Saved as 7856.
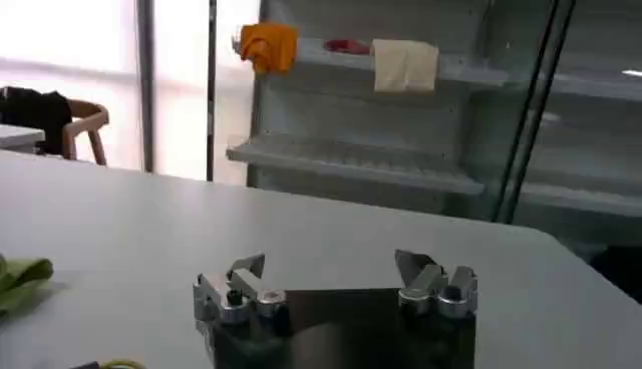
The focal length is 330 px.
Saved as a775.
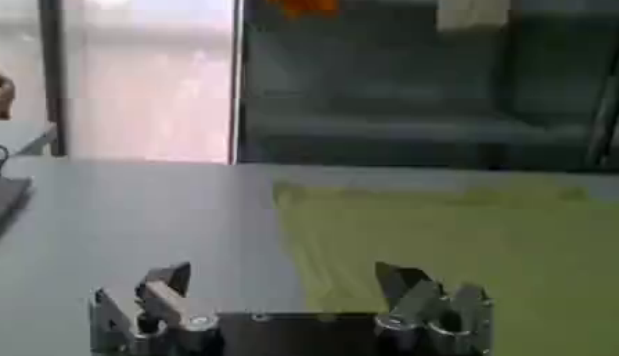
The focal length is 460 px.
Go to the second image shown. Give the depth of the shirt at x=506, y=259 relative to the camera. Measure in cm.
Estimated at 48.6 cm.

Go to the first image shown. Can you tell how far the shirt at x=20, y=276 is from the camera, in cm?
30.1 cm or so.

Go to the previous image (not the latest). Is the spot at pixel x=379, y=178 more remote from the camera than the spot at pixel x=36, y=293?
Yes

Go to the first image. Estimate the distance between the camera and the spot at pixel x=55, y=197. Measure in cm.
The camera is 49.9 cm from the spot at pixel x=55, y=197.

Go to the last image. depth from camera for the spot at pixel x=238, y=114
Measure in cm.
Close to 110.0 cm.

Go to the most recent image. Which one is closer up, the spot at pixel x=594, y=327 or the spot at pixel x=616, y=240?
The spot at pixel x=594, y=327 is closest.

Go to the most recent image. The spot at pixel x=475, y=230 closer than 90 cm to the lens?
Yes

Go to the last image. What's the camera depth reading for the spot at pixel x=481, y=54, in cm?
Roughly 164.5 cm.

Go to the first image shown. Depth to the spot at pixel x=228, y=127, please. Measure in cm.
The depth is 176.6 cm.

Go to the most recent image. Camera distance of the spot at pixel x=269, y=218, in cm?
52.2 cm.

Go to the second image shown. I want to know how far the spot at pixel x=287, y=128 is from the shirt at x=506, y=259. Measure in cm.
About 81.1 cm apart.

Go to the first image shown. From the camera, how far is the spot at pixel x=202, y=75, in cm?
Looks like 171.9 cm.

